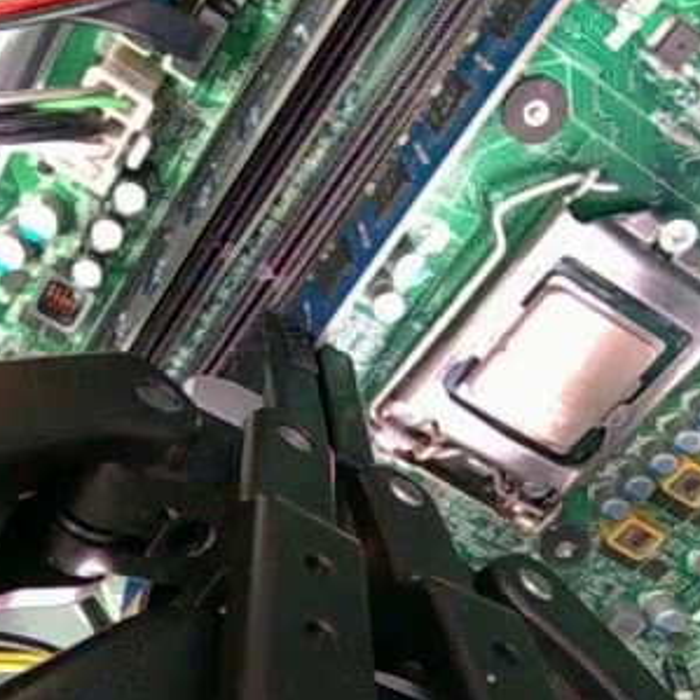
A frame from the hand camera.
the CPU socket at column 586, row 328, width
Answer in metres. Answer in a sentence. Side to side, the width of the CPU socket at column 586, row 328 is about 0.064 metres.
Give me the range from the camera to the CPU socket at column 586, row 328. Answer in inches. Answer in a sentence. Looking through the camera, the CPU socket at column 586, row 328 is about 7.4 inches away.
